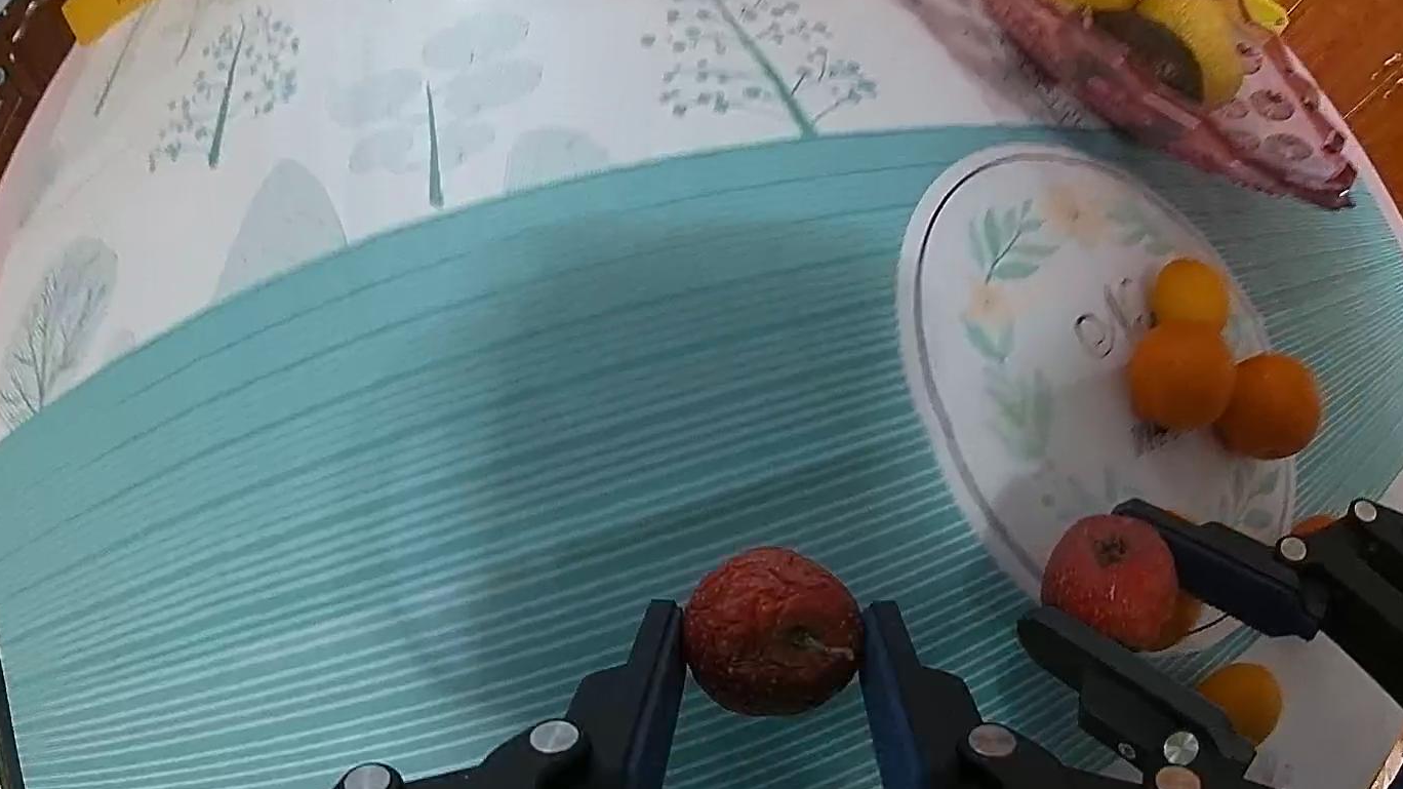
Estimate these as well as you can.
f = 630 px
open gripper how much for the wrinkled dark-red fruit located at [774, 629] (metres)?
0.033
